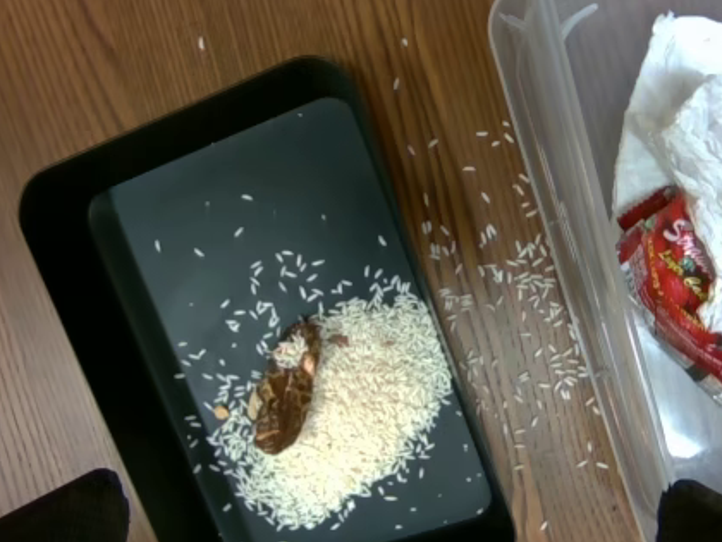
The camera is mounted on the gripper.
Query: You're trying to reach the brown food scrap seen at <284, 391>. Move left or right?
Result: Left
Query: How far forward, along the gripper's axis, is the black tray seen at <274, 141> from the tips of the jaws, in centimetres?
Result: About 23.3 centimetres
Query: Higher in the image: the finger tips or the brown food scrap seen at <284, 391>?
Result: The brown food scrap seen at <284, 391>
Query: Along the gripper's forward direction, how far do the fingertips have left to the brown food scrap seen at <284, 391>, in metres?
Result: About 0.173 metres
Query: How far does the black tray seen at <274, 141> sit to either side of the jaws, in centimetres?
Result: Left 6.5 centimetres
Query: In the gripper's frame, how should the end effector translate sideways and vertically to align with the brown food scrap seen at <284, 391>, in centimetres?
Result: Left 5.9 centimetres; down 9.8 centimetres
